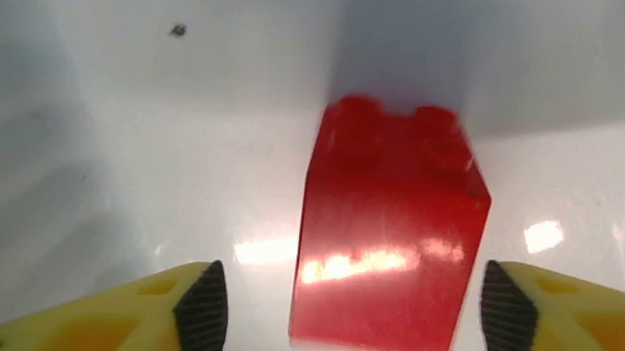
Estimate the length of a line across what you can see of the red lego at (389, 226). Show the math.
Physical span ~ 3.1 cm
Endpoints: (302, 215), (480, 239)
Apparent span = sqrt((480 - 302)**2 + (239 - 215)**2) = 180 px
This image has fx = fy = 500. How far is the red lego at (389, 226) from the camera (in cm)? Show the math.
Distance = focal length * physical span / apparent span = 500 * 3.1 / 180 = 8.6 cm
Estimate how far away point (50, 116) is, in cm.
11.7
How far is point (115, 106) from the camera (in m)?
0.12
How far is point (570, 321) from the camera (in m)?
0.07
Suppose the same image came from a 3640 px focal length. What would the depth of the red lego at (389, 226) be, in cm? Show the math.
Distance = focal length * physical span / apparent span = 3640 * 3.1 / 180 = 62.7 cm
